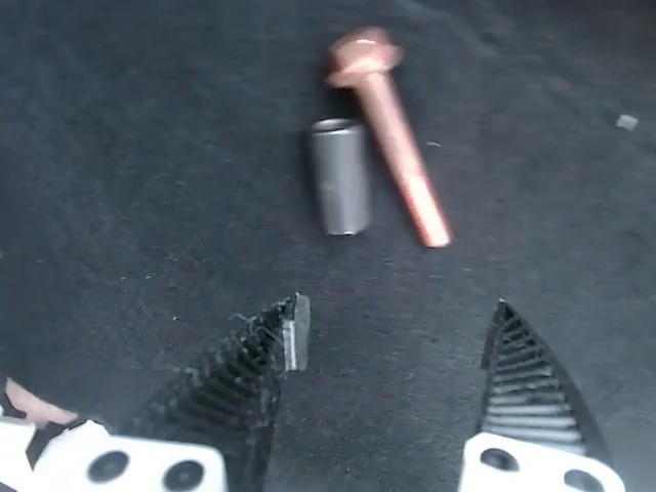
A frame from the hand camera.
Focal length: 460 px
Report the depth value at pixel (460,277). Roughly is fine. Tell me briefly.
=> Pixel (460,277) lies at roughly 18 cm from the camera.
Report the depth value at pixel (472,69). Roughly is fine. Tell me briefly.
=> Pixel (472,69) lies at roughly 15 cm from the camera.
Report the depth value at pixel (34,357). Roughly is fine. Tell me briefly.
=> Pixel (34,357) lies at roughly 21 cm from the camera.
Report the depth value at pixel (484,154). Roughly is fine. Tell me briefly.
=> Pixel (484,154) lies at roughly 16 cm from the camera.
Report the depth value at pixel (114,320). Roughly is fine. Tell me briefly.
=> Pixel (114,320) lies at roughly 20 cm from the camera.
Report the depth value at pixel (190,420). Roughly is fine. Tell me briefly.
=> Pixel (190,420) lies at roughly 9 cm from the camera.
